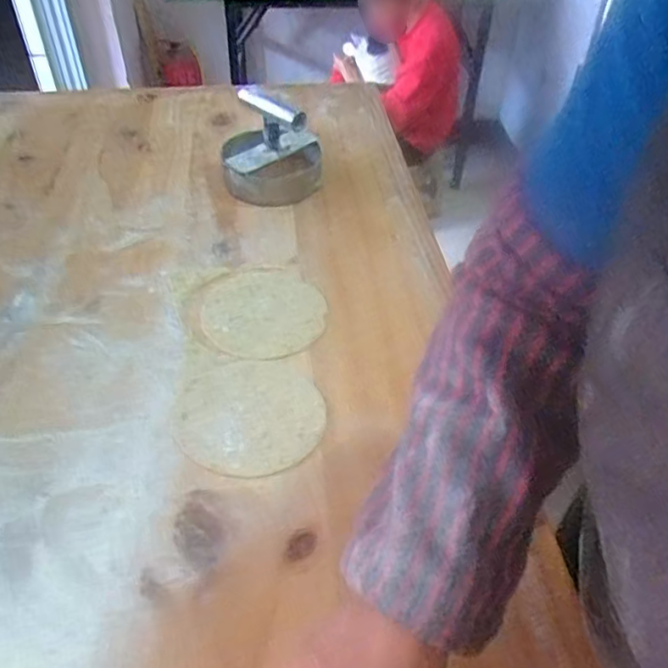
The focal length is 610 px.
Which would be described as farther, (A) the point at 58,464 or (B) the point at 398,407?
(B) the point at 398,407

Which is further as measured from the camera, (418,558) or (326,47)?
(326,47)

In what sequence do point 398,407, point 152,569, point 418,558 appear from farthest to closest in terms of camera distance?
1. point 398,407
2. point 152,569
3. point 418,558

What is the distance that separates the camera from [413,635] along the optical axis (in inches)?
12.32

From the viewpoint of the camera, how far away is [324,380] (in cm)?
59.4

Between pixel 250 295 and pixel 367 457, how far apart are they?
0.802 ft

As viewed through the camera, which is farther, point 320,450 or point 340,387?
point 340,387

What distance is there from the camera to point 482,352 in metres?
0.34

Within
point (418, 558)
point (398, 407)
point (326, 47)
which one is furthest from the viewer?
point (326, 47)

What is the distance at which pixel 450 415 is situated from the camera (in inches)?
13.73

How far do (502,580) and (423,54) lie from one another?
5.540 ft

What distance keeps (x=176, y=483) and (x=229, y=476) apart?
4.2 centimetres

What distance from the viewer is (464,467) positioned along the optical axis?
0.33 m

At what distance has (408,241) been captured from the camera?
2.490 feet

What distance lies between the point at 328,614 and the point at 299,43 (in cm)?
207.8

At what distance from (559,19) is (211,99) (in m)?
1.55

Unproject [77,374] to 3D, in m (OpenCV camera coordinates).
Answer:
(-0.244, 0.038, 0.585)

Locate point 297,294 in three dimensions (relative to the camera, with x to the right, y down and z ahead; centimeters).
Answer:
(-4.0, -4.4, 67.8)

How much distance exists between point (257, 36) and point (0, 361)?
1642 millimetres

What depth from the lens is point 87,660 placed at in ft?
1.33

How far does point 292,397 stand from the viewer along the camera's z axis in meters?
0.57

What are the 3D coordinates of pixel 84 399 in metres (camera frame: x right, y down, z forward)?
(-0.229, 0.060, 0.564)

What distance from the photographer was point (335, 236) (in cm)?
75.5
